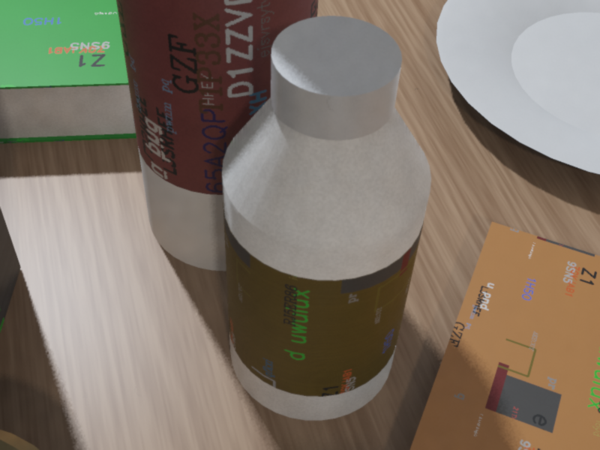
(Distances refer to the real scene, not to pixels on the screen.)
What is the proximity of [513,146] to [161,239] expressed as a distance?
0.502ft

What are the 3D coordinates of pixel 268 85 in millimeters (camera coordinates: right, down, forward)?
(-9, -41, 244)

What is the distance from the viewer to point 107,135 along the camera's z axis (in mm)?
346

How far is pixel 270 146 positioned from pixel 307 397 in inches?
3.51

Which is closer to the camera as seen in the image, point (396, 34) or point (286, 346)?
point (286, 346)

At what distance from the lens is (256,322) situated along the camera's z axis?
235 millimetres

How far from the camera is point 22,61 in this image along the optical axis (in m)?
0.33

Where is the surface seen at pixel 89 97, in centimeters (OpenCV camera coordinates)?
(-8.3, -5.0, 33.1)

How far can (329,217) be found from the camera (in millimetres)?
199

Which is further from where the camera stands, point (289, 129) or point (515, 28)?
point (515, 28)

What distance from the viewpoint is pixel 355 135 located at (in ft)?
0.63

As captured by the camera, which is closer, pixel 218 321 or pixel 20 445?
pixel 20 445

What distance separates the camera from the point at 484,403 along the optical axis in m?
0.25

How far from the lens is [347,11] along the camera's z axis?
41.3 cm

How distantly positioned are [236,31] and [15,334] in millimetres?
131

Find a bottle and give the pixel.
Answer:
(322, 222)

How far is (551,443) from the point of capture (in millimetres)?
246
